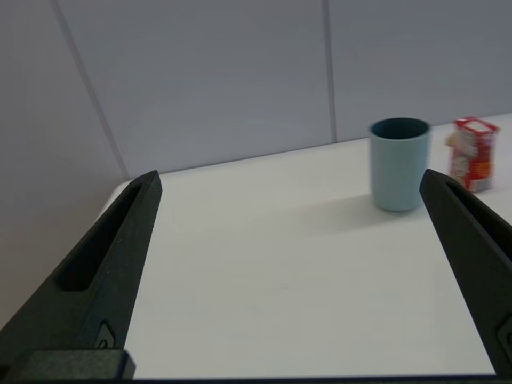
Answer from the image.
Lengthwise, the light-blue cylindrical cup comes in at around 12.0 centimetres.
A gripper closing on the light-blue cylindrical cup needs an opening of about 6.5 centimetres.
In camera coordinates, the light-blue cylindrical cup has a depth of 42.8 centimetres.
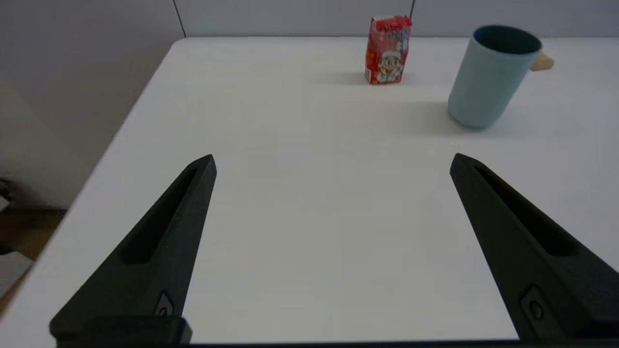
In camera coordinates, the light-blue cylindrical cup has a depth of 32.4 centimetres.
